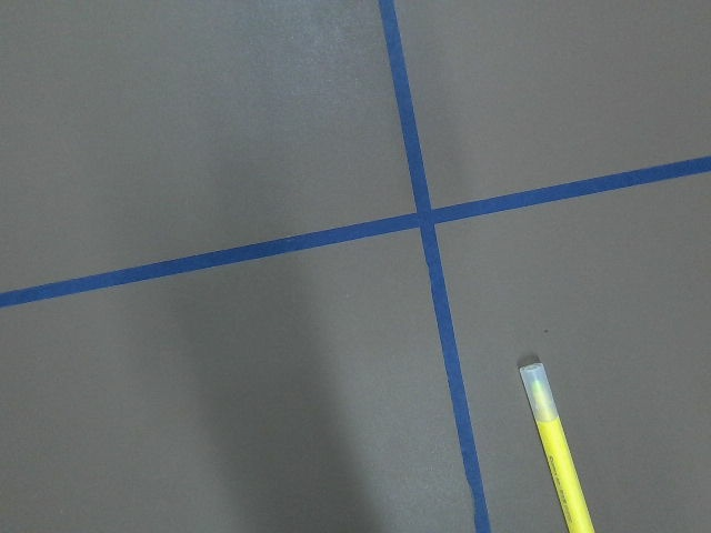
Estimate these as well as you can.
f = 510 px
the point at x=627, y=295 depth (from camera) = 34cm
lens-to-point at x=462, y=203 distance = 34cm
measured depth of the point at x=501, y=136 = 34cm
